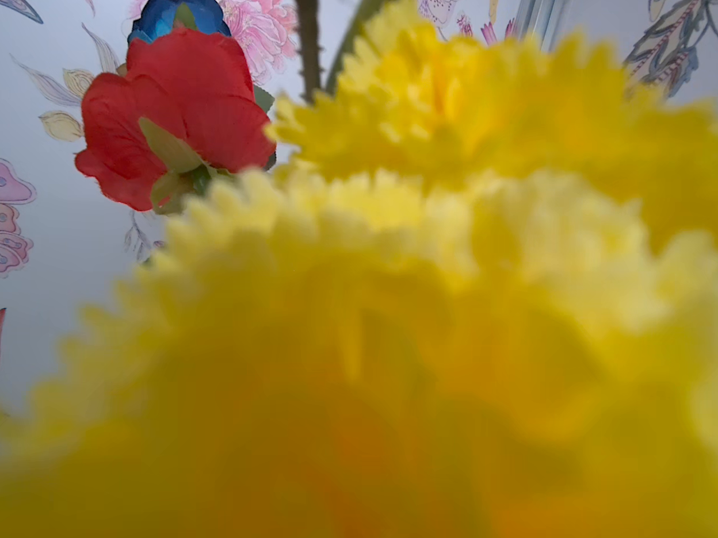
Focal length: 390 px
**How far away from the viewer does the spot at [48, 334] sit?**
12.2 in

**What distance separates the spot at [106, 108] from the camera?**
6.5 in

**Could you estimate how much farther the spot at [656, 7] is from the camera than the spot at [67, 113]?**
2.4 in

**What is the distance between the camera and the spot at [96, 203]?**
12.1 in

